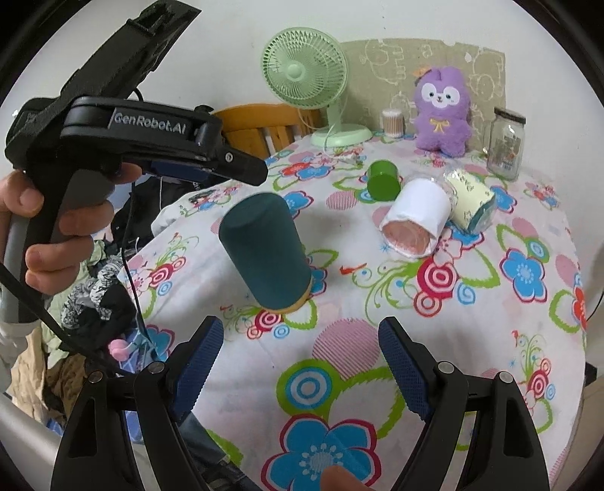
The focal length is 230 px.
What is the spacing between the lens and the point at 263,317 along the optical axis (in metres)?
0.235

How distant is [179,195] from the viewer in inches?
35.31

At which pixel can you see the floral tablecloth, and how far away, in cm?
(472, 321), 17.2 cm

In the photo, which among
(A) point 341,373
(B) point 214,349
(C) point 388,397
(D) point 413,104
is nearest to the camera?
(B) point 214,349

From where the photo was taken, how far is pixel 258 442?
0.144 metres

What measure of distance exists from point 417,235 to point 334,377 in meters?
0.161

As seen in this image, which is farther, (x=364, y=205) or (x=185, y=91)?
(x=185, y=91)

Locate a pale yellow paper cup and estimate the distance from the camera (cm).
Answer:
[472, 200], 21.1 cm

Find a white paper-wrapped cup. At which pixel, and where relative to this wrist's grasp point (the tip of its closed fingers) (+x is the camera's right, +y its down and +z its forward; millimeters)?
[415,217], offset (111, -76, 76)

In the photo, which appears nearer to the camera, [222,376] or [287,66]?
[222,376]

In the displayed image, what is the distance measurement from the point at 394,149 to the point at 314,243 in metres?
0.352

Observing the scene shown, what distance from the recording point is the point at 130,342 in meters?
0.599

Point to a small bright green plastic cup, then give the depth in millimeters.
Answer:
(383, 180), 305 millimeters

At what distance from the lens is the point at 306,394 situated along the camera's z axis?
17.0cm

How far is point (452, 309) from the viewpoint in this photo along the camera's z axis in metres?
0.187

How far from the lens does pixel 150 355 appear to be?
0.565m

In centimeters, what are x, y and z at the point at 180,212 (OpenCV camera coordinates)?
(-35.3, -13.6, 61.2)

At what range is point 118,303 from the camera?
63.8cm

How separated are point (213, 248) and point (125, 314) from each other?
606mm

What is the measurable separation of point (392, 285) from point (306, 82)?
45.5cm

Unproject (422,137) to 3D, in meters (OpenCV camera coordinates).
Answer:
(0.278, -0.274, 0.424)
